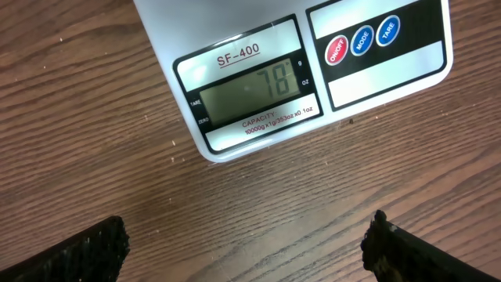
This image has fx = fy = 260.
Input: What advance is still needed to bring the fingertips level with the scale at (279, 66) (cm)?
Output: Roughly 6.9 centimeters.
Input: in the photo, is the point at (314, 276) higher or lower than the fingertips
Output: In the photo, the point at (314, 276) appears lower than the fingertips.
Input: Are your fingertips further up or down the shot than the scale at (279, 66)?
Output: In the shot, the fingertips appear further down.
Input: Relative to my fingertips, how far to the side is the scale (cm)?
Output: My estimate is 1.5 centimeters right.
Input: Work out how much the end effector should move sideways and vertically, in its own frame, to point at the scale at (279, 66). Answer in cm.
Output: It's 1.5 centimeters right and 4.9 centimeters up.
